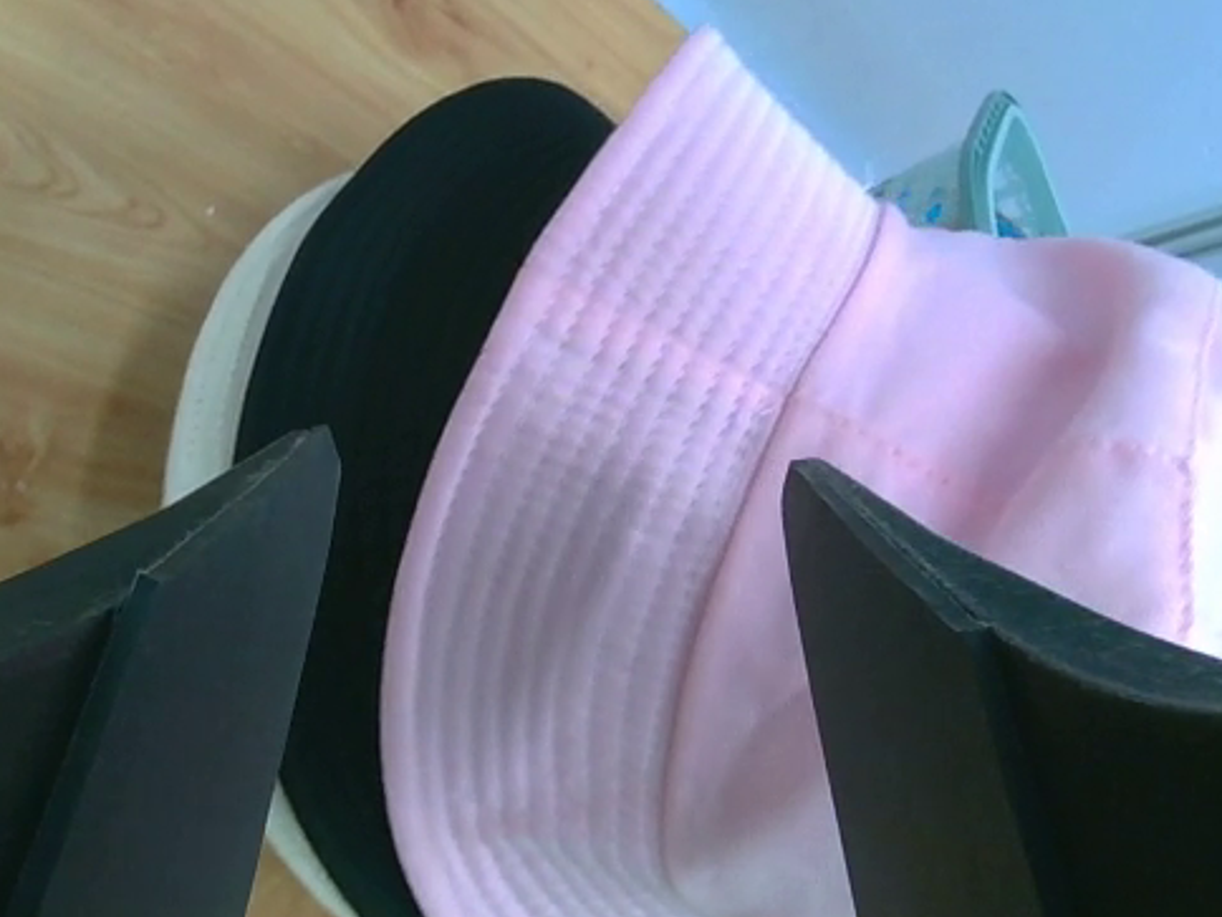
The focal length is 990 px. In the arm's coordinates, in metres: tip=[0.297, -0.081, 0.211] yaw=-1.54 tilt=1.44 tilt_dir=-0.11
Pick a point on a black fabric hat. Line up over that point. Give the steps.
Black fabric hat: at (405, 269)
Going straight down, the gripper lands at: (32, 646)
Error right in the image ≈ 0.014 m
Error up in the image ≈ 0.073 m
Image right, in the arm's axes = (cos(yaw), sin(yaw)) = (cos(-1.54), sin(-1.54)) = (0.031, -1.000)
Image up, in the arm's axes = (-sin(yaw), cos(yaw)) = (1.000, 0.031)
Move = error right × image right + error up × image up = 0.014 × (0.031, -1.000) + 0.073 × (1.000, 0.031) = (0.073, -0.012) m
Goal = tip + move = (0.297, -0.081) + (0.073, -0.012) = (0.370, -0.093) m
Distance to move = √(0.073² + (-0.012)²) = 0.074 m
Lined up to begin with (within 0.02 m)? 0.074 ≥ 0.02, so no
